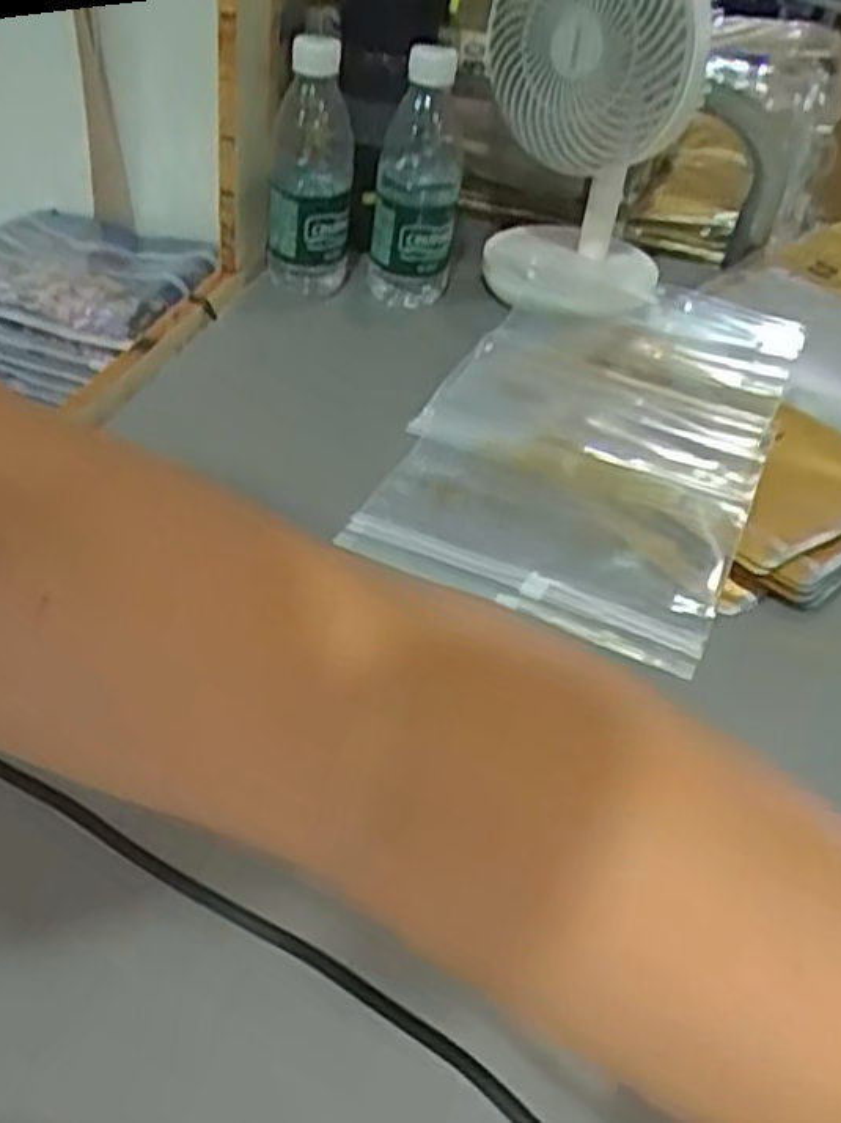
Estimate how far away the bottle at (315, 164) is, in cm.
73.9
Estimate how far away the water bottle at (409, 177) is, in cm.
73.1
